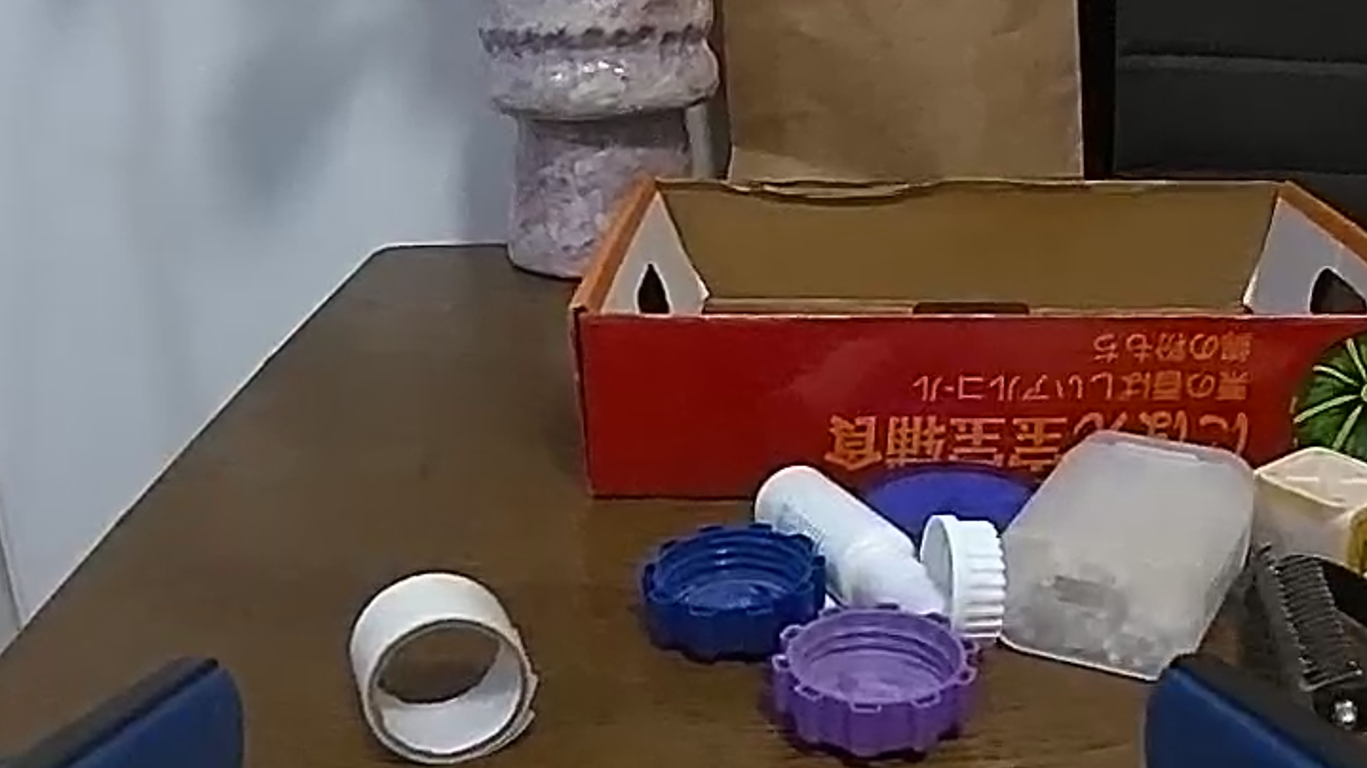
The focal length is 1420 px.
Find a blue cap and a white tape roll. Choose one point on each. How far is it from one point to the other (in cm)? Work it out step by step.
Blue cap: pixel (731, 590), depth ≈ 41.0 cm
White tape roll: pixel (468, 727), depth ≈ 36.6 cm
Gap in the image plane ≈ 7.7 cm
Depth gap = 41.0 − 36.6 = 4.4 cm
Straight-line distance = √(gap in the image plane² + depth gap²) = √(7.7² + 4.4²) = 8.9 cm
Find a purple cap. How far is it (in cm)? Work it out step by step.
Pixel: (869, 683)
Edge pixels: (769, 683), (974, 683)
Span in the image = 974 − 769 = 205 px
Real span ≈ 5.3 cm
Distance = focal length × real span / span in the image = 1420 × 5.3 / 205 = 36.7 cm
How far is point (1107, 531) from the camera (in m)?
0.393
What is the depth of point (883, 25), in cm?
78.7
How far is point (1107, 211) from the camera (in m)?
0.693
